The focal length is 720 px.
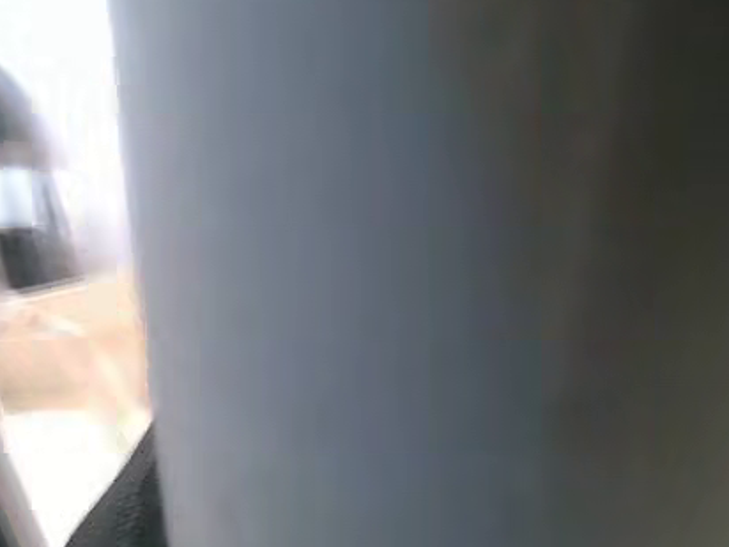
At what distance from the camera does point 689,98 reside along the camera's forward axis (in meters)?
0.04

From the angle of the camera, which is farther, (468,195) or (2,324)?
(2,324)

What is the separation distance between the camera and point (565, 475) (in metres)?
0.05

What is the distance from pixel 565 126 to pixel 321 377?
24 millimetres

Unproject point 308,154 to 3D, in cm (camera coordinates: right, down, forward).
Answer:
(-0.4, -0.8, 4.7)

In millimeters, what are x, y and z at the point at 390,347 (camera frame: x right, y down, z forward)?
(2, 5, 51)

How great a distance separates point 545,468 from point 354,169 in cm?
2.6

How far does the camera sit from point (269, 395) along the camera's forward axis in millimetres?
54

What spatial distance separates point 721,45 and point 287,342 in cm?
3.3

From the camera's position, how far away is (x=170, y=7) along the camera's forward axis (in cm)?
4.8

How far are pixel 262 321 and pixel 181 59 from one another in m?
0.02

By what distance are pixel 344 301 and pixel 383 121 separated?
0.01 meters

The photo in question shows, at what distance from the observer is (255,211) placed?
0.162ft

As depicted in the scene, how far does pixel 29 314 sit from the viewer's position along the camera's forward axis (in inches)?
13.81

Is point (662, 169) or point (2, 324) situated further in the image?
point (2, 324)

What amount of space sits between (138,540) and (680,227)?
5.3 cm

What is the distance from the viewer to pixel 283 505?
5.7 centimetres

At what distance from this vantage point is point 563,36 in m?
0.04

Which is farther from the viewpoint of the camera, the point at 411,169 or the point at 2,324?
the point at 2,324

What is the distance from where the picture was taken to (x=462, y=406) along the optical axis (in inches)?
2.03

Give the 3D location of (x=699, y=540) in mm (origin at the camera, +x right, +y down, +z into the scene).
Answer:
(26, 21, 57)
